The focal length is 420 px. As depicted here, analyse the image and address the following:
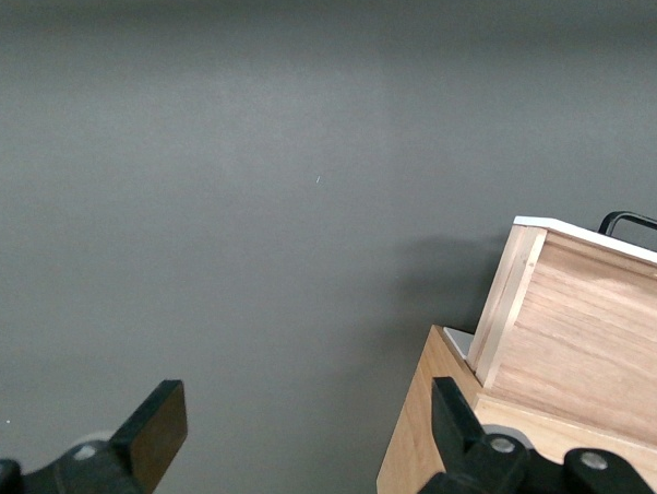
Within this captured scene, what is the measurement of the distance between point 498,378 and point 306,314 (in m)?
0.260

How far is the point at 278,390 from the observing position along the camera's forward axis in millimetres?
612

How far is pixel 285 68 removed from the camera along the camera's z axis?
544 millimetres

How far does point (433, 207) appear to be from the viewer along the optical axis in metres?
0.564

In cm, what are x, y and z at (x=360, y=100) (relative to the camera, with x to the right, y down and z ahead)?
(4.2, -19.0, 54.6)

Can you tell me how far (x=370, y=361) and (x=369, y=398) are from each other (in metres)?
0.057

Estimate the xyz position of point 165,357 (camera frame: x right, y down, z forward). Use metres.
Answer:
(-0.234, 0.159, 0.611)

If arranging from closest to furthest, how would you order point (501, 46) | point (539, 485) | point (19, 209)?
1. point (539, 485)
2. point (501, 46)
3. point (19, 209)

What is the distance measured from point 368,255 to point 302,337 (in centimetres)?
14.9

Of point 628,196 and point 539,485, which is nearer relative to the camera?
point 539,485

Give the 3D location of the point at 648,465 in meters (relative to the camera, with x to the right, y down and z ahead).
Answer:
(0.296, 0.201, 0.382)

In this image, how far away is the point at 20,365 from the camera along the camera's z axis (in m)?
0.621

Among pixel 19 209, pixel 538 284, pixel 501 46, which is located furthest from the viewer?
pixel 19 209

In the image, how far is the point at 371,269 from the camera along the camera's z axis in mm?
580

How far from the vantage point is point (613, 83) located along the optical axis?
1.744ft

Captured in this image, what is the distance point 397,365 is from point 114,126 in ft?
1.661

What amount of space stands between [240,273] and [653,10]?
0.627 metres

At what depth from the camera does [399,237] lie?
0.572 m

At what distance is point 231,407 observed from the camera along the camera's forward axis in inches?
24.37

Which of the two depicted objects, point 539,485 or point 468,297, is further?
point 468,297

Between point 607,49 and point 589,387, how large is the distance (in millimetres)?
418

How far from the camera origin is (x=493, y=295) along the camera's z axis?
452 millimetres
